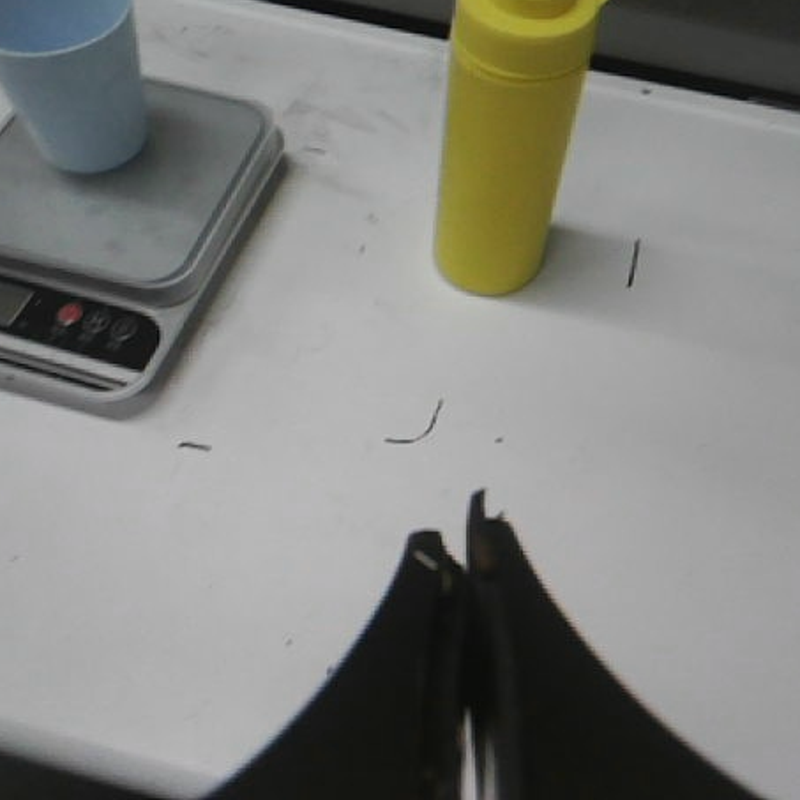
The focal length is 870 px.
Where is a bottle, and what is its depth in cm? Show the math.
Position in the image: (507, 129)
Endpoints: (448, 89), (572, 128)
Apparent span = sqrt((572 - 448)^2 + (128 - 89)^2) = 130 px
Real span: about 6.1 cm
Distance from the camera = focal length * real span / apparent span = 870 * 6.1 / 130 = 40.8 cm
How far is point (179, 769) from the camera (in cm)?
33.9
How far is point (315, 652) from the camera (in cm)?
36.7
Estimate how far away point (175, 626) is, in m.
0.37
